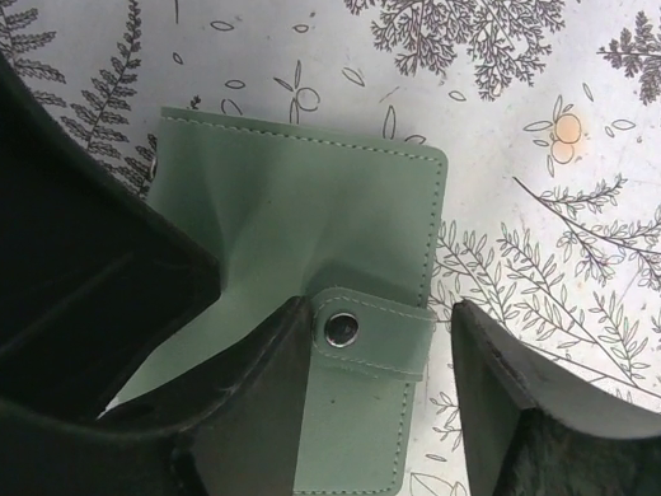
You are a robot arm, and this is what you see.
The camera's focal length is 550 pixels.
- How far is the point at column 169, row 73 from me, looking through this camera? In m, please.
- 0.150 metres.
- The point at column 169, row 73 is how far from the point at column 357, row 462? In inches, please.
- 4.9 inches.
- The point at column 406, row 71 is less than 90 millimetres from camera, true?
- Nope.
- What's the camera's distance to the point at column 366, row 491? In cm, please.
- 17.1 centimetres.
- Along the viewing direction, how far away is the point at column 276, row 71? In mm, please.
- 155 millimetres.
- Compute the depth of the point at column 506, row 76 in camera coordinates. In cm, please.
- 16.8 centimetres.
